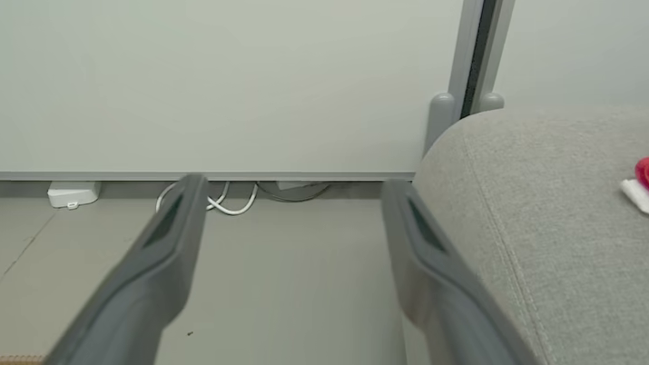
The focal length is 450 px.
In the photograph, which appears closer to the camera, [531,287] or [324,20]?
[531,287]

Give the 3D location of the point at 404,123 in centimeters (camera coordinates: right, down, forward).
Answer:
(13.7, -10.4, 77.6)

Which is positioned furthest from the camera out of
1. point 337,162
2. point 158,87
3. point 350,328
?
point 337,162

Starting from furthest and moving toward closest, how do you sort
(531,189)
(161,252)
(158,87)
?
(158,87)
(531,189)
(161,252)

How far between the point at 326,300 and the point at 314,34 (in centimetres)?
41.5

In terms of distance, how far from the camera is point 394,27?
0.676 m

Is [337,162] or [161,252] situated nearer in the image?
[161,252]

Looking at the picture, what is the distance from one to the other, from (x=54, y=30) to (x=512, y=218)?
2.329 feet

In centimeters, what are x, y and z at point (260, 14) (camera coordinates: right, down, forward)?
(-9.9, -25.6, 65.9)

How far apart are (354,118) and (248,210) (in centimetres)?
27.9

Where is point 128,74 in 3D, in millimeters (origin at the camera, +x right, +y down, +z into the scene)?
(-328, -180, 712)

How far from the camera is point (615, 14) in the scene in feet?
2.176

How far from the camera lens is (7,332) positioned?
63.0 cm

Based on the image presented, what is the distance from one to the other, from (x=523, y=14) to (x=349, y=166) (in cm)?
37.2

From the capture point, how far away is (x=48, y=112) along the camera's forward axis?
75.0cm

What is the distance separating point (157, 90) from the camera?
2.397ft

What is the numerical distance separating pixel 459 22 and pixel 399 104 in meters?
0.158

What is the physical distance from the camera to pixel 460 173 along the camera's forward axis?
41.4cm

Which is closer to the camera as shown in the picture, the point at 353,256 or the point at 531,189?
the point at 531,189

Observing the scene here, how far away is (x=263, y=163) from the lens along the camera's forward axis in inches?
32.38

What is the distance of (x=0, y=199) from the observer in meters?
0.879

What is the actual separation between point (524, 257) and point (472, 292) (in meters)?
0.255

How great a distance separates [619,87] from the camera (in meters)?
0.735
